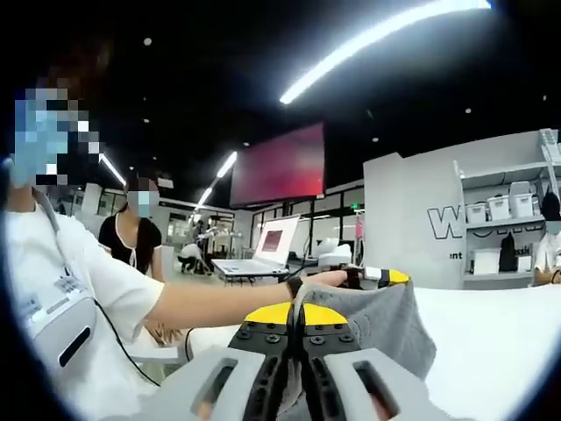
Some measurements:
Range to the point at column 189, row 155 in cm? Leave out the unit.

333

How far off is the point at column 371, row 108 from the point at column 394, row 152 in cm? Leave out the unit.

108

Measure how far the point at column 189, row 155 and the point at column 422, row 319 are from each other. Answer in cm. Leave out the unit.

422

Looking at this photo, what's the depth of the point at column 394, row 152 in cm? Leave out the unit.

269

